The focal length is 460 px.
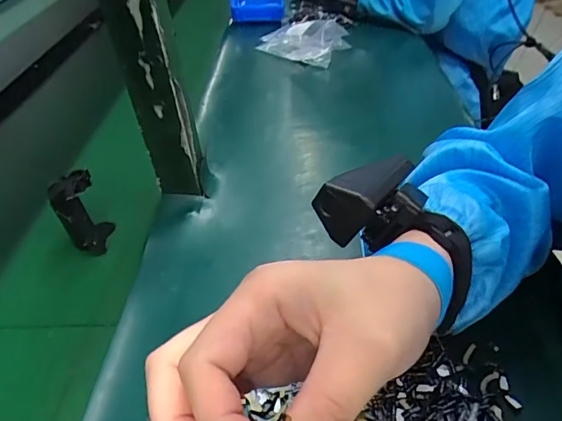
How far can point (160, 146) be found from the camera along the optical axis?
43.0 centimetres

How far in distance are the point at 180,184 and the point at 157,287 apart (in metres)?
0.12

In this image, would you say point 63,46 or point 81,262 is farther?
point 63,46

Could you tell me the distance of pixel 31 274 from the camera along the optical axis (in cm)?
41.3

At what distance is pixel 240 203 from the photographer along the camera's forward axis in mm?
466

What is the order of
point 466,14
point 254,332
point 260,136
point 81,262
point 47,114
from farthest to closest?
point 466,14 > point 47,114 > point 260,136 > point 81,262 > point 254,332

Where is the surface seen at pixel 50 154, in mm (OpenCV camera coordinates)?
(-342, -83, 677)

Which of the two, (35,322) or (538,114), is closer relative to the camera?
(538,114)

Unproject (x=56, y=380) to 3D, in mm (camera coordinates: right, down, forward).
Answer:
(-164, 124, 333)

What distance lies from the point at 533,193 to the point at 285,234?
8.48 inches

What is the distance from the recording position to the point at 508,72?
41.96 inches

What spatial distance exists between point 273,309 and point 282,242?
0.26 metres

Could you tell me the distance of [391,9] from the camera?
2.736 ft

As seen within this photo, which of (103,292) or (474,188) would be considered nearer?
(474,188)

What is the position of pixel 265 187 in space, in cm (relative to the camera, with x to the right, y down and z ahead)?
(-1.7, -2.5, 48.8)

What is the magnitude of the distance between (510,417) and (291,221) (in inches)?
9.42

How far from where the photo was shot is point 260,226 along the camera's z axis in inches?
17.39

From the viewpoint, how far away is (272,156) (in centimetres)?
53.5

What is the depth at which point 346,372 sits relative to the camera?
158 mm

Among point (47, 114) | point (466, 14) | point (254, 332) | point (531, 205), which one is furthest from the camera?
point (466, 14)

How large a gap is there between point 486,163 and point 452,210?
6.2cm

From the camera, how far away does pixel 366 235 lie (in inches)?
9.75

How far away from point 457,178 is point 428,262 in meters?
0.10
